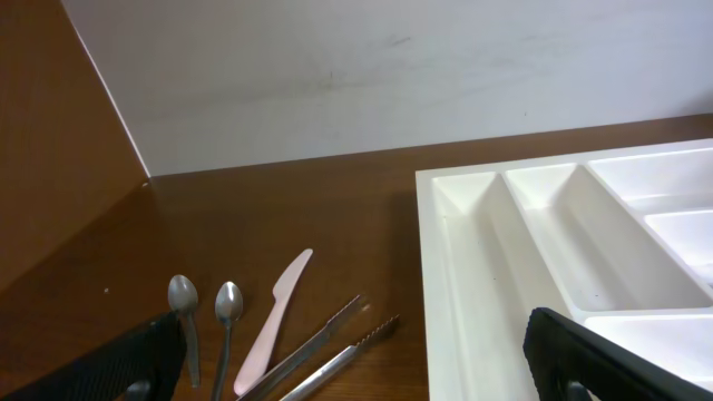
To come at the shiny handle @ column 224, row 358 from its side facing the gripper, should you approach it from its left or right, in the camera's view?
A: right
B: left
A: right
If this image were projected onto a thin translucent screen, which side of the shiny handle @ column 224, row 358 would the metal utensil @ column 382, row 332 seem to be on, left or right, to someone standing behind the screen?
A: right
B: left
B: left
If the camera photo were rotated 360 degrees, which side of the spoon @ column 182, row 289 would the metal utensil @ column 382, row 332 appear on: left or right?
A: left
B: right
B: right
